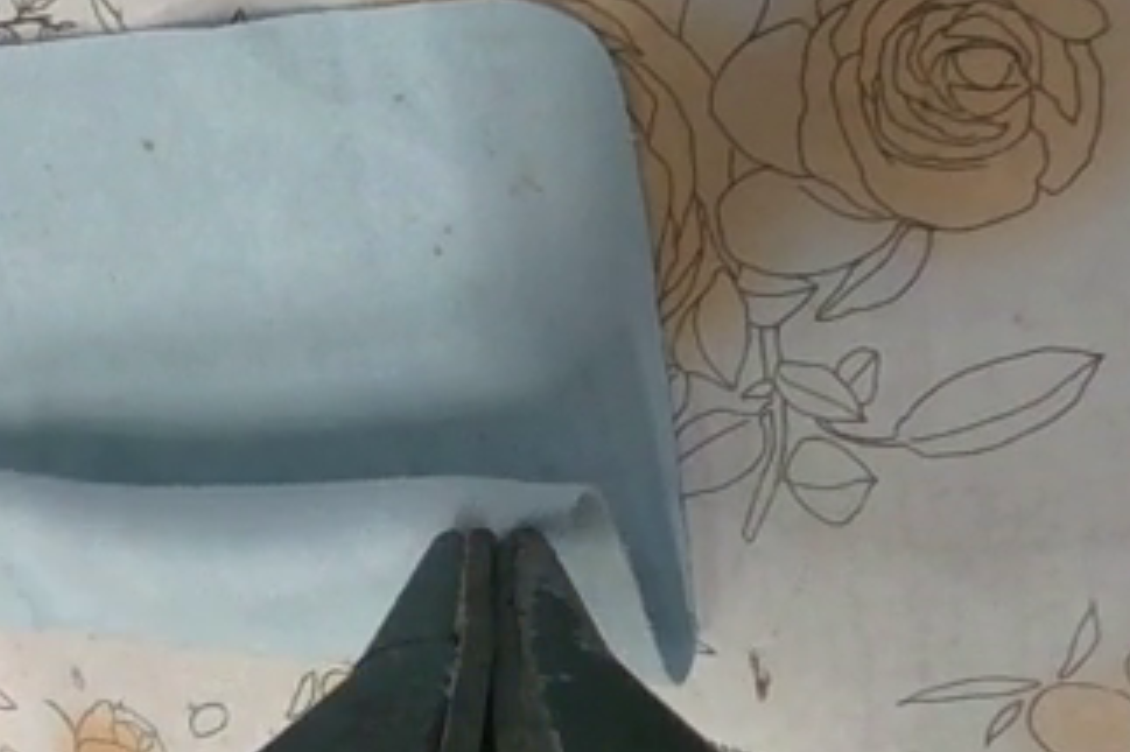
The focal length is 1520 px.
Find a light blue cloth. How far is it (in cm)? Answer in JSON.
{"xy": [197, 288], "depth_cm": 17.7}
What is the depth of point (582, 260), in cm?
15.4
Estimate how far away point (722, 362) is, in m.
0.153
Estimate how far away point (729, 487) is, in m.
0.158
